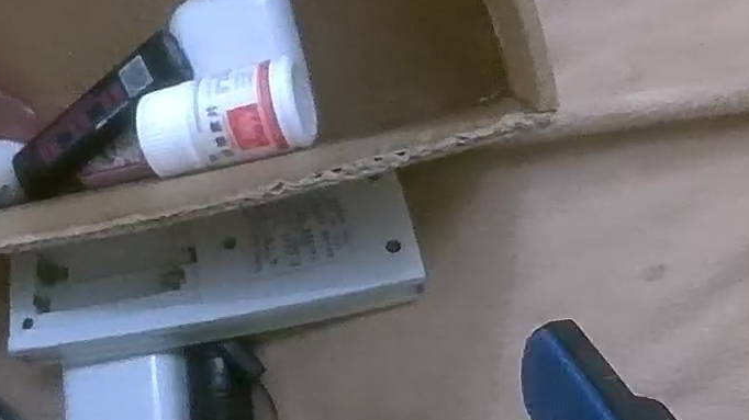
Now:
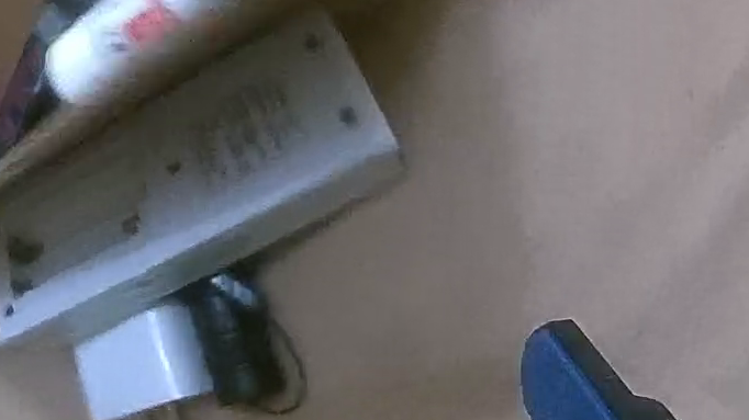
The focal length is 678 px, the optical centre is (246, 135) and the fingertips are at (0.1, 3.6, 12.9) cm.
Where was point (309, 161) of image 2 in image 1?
[352, 273]
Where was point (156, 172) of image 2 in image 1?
[210, 242]
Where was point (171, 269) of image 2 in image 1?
[198, 329]
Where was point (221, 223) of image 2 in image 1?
[261, 302]
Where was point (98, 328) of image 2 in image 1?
[99, 359]
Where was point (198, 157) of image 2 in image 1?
[253, 240]
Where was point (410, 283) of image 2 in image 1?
[393, 385]
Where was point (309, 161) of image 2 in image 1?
[351, 274]
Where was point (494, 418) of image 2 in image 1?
out of view
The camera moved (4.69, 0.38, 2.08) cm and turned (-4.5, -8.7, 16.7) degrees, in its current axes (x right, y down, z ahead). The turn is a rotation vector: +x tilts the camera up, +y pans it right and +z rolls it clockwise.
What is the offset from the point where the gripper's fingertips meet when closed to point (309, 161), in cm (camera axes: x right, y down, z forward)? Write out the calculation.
Match in image 1: (352, 273)
Lens distortion: small
Corrected for the turn = (352, 273) rotated by (4.5, 8.7, -16.7) degrees = (487, 171)
Disparity in x = 487 − 309 = 178 px
Pixels from centre = 487 − 246 = 241 px
Depth = (focal length × move right − pixels from centre × move ahead) ÷ disparity = (678 × 4.69 − 241 × 2.08) ÷ 178 = (3179.82 − 501.28) ÷ 178 = 2678.54 ÷ 178 = 15.0 cm
Right of the camera = (x − centre x) × depth ÷ focal length = (309 − 246) × 15.0 ÷ 678 = 1.4 cm
Down from the camera = (y − centre y) × depth ÷ focal length = (161 − 135) × 15.0 ÷ 678 = 0.6 cm
Offset = (right, down, depth) − fingertips = (1.4, 0.6, 15.0) − (0.1, 3.6, 12.9) = (1.3, -3.0, 2.1) cm
If I closed now, would that point be between the fingertips? no
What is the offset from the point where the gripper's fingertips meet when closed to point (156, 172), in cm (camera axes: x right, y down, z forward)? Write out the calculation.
Match in image 1: (210, 242)
Lens distortion: small
Corrected for the turn = (210, 242) rotated by (4.5, 8.7, -16.7) degrees = (336, 180)
Disparity in x = 336 − 156 = 180 px
Pixels from centre = 336 − 246 = 90 px
Depth = (focal length × move right − pixels from centre × move ahead) ÷ disparity = (678 × 4.69 − 90 × 2.08) ÷ 180 = (3179.82 − 187.2) ÷ 180 = 2992.62 ÷ 180 = 16.6 cm
Right of the camera = (x − centre x) × depth ÷ focal length = (156 − 246) × 16.6 ÷ 678 = -2.2 cm
Down from the camera = (y − centre y) × depth ÷ focal length = (172 − 135) × 16.6 ÷ 678 = 0.9 cm
Offset = (right, down, depth) − fingertips = (-2.2, 0.9, 16.6) − (0.1, 3.6, 12.9) = (-2.3, -2.7, 3.7) cm
If I closed now, would that point be between the fingertips? no
